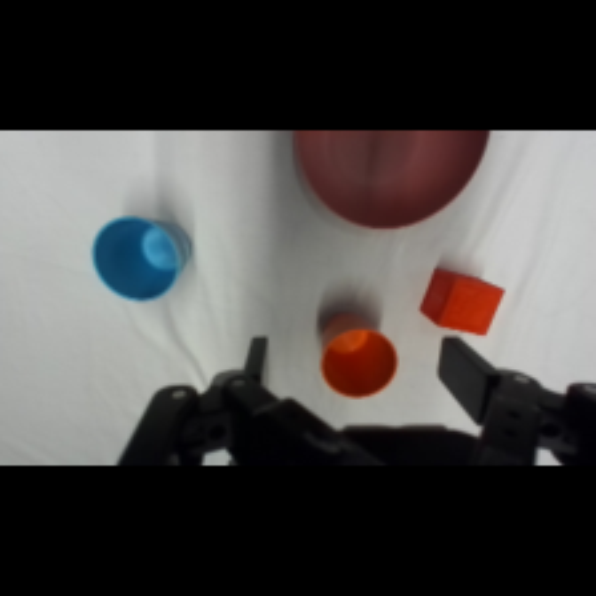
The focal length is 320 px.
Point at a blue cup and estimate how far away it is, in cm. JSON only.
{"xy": [139, 259], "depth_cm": 36.7}
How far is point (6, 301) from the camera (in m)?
0.390
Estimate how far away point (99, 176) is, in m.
0.350
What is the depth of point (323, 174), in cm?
33.8
